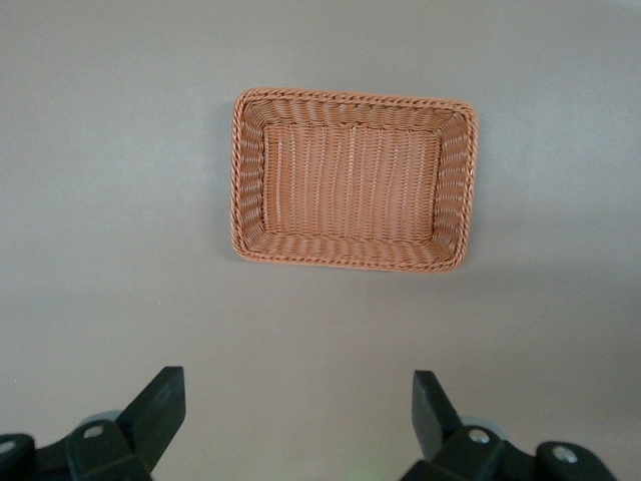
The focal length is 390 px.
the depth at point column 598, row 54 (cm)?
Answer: 58.1cm
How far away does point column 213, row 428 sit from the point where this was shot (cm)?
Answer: 67.6cm
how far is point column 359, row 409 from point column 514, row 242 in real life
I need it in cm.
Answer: 38.2cm
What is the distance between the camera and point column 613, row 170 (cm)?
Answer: 60.6cm
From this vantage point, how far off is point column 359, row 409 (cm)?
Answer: 66.7cm
